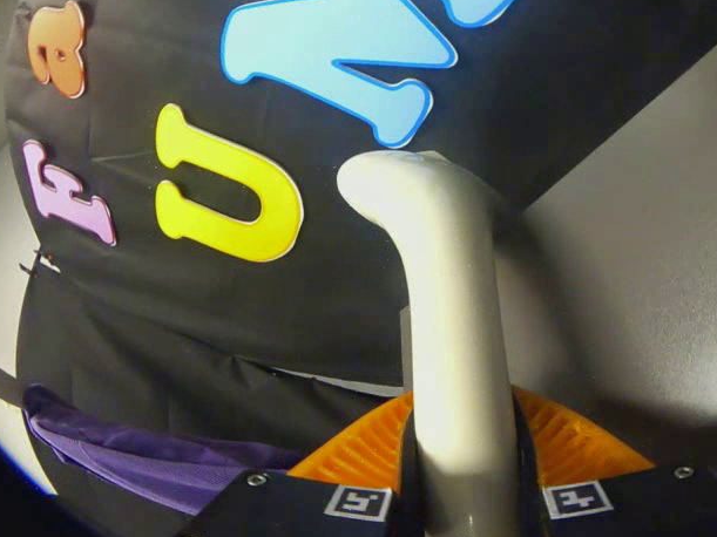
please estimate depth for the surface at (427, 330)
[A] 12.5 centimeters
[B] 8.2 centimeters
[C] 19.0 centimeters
A
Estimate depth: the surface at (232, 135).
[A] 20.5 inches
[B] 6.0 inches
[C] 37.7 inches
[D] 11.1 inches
A
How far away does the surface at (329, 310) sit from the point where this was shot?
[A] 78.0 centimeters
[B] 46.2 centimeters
A
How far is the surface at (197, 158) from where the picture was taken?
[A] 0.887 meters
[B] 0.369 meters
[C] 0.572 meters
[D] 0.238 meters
C
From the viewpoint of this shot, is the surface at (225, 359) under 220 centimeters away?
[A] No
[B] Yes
B
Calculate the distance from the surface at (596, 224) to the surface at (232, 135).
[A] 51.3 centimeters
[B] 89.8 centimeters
A
